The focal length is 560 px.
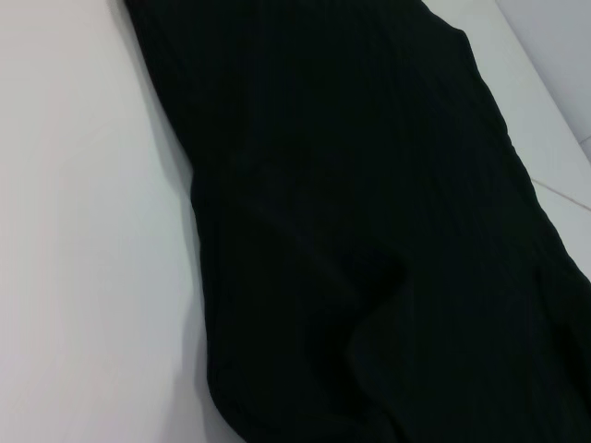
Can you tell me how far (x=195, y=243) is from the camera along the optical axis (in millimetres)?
263

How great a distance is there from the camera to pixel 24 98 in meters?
0.241

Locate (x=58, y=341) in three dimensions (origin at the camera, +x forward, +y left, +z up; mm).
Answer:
(198, 80, -41)

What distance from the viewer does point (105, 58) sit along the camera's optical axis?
288 millimetres

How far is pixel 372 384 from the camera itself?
28.5 centimetres

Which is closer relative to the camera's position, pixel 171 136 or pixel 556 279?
pixel 171 136

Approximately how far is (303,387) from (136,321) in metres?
0.083

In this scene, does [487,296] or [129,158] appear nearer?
[129,158]

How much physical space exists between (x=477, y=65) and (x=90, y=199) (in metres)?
0.689

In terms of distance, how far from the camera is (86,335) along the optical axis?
0.206 meters

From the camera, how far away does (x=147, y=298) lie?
231 millimetres

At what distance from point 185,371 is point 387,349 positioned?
0.127 m

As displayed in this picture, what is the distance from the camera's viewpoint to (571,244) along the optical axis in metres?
0.667

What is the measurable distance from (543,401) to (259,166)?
0.277 metres

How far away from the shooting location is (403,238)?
39.9cm

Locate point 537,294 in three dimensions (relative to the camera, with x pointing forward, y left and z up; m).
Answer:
(0.513, -0.224, -0.063)

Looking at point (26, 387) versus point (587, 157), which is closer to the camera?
point (26, 387)

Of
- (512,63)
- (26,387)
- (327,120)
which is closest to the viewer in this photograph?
(26,387)

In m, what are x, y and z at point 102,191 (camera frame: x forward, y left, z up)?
(0.244, 0.080, 0.014)

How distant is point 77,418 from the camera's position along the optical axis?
18.9 centimetres

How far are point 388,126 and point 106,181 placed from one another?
0.972ft

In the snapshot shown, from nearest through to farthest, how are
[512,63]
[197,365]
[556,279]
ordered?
[197,365]
[556,279]
[512,63]

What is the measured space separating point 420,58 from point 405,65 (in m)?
0.058
